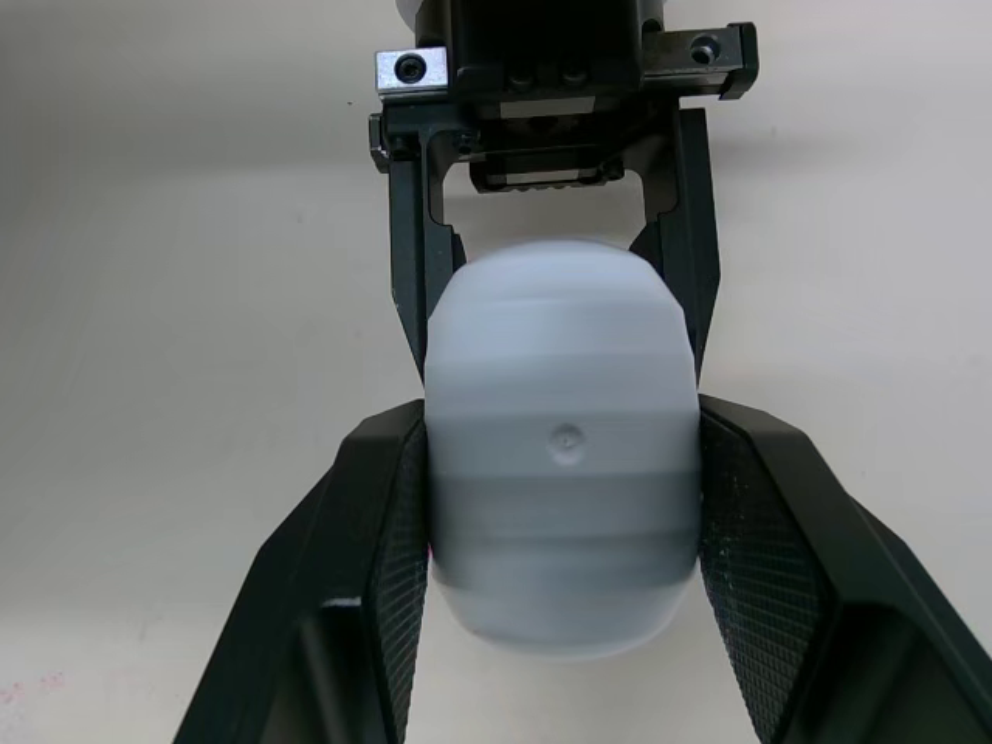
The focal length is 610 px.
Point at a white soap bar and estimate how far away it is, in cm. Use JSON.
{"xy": [560, 375], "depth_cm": 8.2}
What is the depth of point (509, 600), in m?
0.086
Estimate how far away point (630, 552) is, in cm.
8.4
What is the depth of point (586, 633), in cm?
8.6
